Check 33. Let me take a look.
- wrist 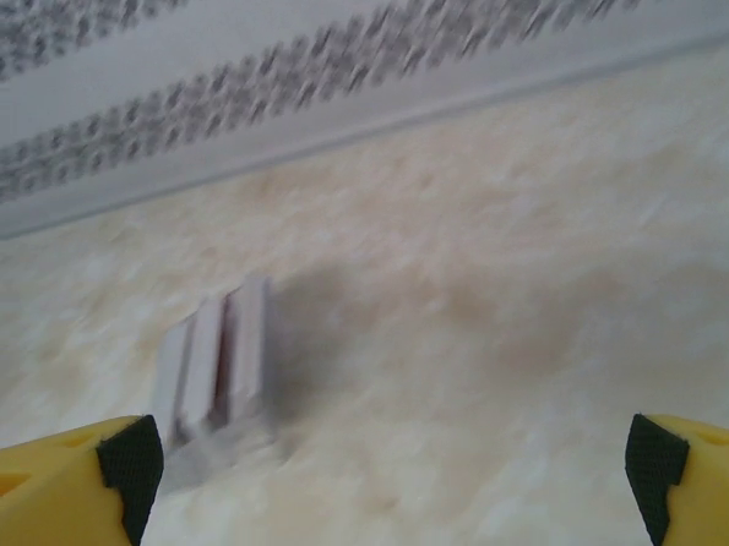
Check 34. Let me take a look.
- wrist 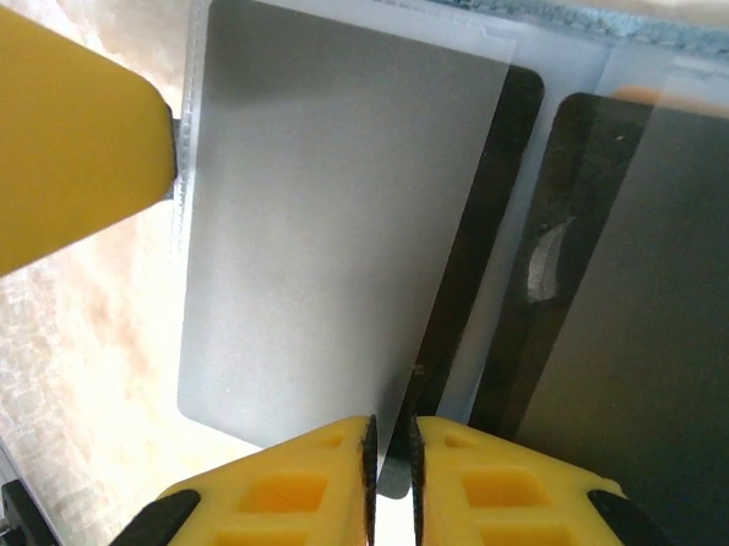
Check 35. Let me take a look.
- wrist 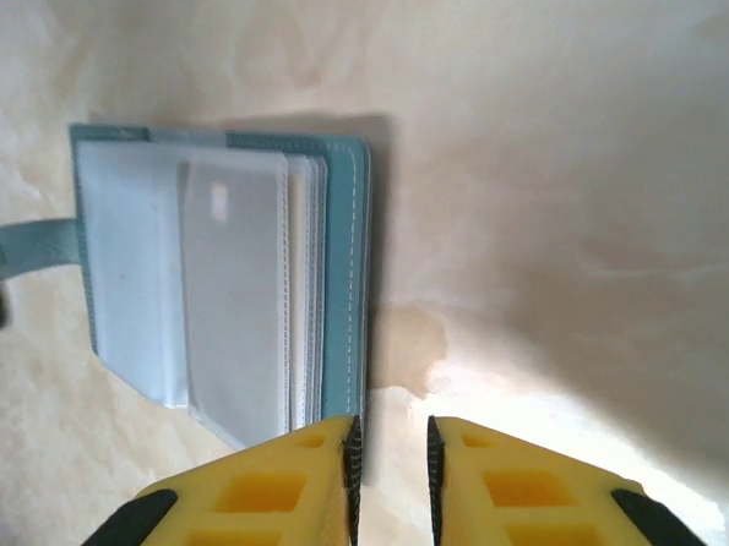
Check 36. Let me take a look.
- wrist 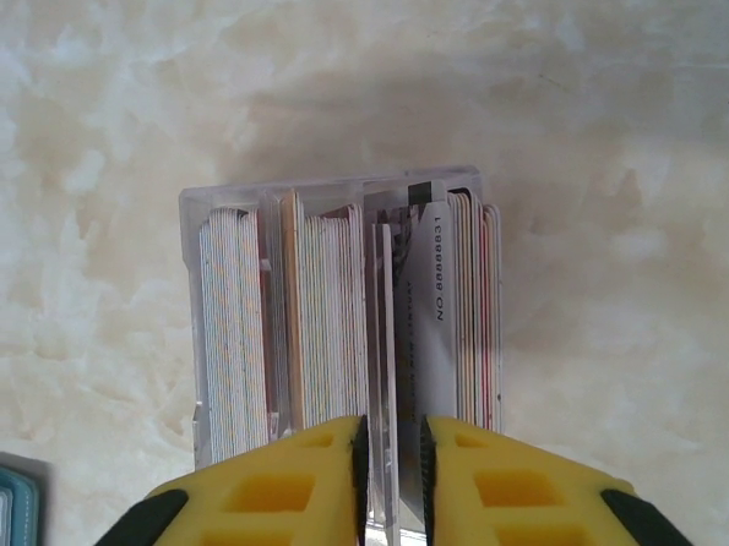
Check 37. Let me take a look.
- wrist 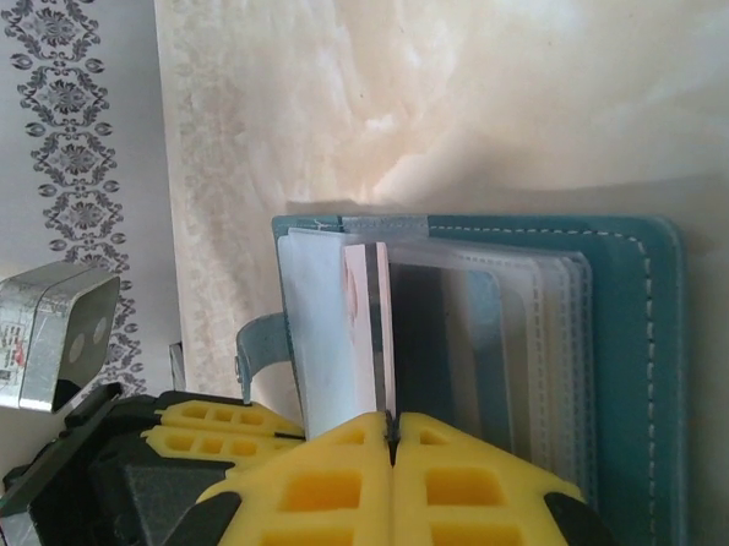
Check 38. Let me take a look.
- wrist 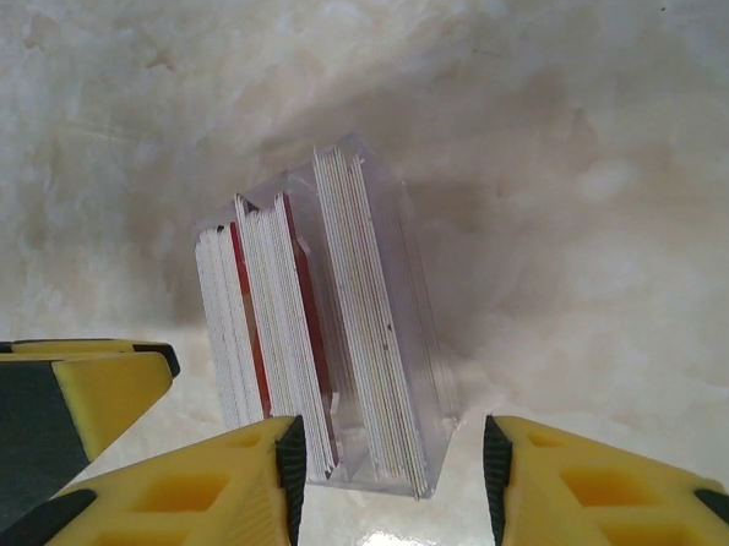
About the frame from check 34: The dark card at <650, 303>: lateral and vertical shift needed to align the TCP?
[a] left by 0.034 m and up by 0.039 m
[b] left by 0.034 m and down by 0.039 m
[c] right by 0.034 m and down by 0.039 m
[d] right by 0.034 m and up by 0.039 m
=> d
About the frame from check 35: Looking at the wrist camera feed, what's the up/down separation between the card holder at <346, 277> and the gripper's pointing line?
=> up by 0.015 m
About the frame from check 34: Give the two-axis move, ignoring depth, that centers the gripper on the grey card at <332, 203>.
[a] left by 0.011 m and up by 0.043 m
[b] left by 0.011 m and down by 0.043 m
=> a
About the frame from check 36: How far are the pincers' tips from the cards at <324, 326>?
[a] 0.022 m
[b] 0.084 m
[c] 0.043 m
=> c
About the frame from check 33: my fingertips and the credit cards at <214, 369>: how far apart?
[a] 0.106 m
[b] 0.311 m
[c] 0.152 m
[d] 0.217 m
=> d
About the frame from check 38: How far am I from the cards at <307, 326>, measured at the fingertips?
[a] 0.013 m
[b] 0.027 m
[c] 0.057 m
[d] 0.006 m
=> c
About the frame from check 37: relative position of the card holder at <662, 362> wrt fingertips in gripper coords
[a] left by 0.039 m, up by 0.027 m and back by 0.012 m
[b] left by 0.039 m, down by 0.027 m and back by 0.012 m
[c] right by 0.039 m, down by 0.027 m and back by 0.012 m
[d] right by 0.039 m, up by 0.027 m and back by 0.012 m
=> d
